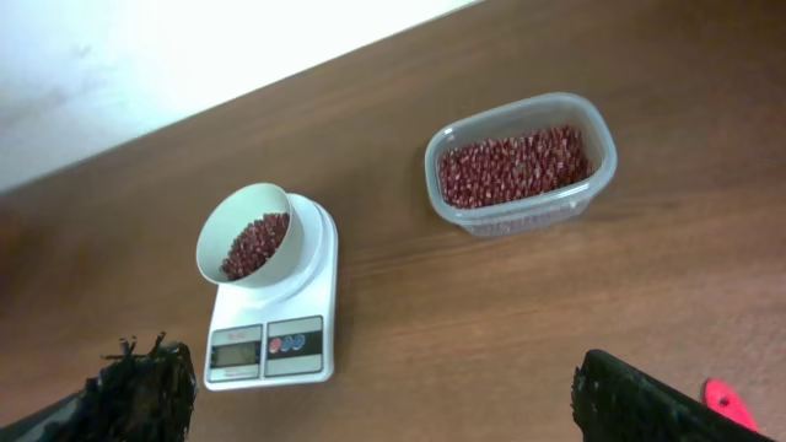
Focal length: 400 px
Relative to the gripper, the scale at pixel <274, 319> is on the left.
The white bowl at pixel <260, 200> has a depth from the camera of 46.7 cm.
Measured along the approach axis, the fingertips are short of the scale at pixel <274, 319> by 27.2 cm.
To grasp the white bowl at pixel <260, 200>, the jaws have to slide left.
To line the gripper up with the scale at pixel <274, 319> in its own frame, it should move 12.5 cm to the left and 20.3 cm down.
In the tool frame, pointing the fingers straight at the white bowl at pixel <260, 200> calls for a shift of 15.3 cm to the left and 10.1 cm down.
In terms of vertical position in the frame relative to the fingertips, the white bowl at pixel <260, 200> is further up.
